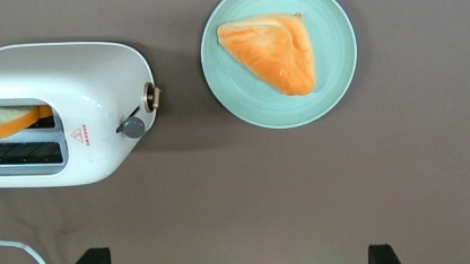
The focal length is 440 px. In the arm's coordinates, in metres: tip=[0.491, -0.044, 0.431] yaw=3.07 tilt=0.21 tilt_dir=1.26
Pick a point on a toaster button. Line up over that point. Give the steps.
Toaster button: at (132, 128)
Spot straight below the gripper: (280, 31)
Error right in the image ≈ -0.155 m
Error up in the image ≈ -0.081 m
Image right, in the arm's axes = (cos(yaw), sin(yaw)) = (cos(3.07), sin(3.07)) = (-0.997, 0.072)
Image up, in the arm's axes = (-sin(yaw), cos(yaw)) = (-0.072, -0.997)
Move = error right × image right + error up × image up = -0.155 × (-0.997, 0.072) + (-0.081) × (-0.072, -0.997) = (0.160, 0.070) m
Target = tip + move = (0.491, -0.044) + (0.160, 0.070) = (0.651, 0.026) m
Length of the move = √(0.160² + 0.070²) = 0.175 m
Already lined up (within 0.02 m)? 0.175 ≥ 0.02, so no
